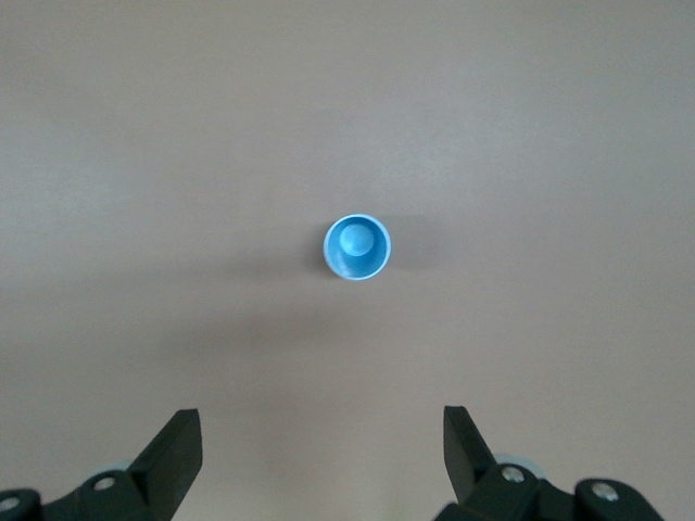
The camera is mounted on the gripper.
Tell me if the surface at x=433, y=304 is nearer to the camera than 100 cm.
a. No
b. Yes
b
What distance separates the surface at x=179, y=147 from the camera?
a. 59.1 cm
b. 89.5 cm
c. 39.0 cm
a
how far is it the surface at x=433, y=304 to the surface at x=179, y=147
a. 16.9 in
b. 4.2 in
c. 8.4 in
a
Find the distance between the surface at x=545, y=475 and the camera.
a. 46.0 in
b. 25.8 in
b
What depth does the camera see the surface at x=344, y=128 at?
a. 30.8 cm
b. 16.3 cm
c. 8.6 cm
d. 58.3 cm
d
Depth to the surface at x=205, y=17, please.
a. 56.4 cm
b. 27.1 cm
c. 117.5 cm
a
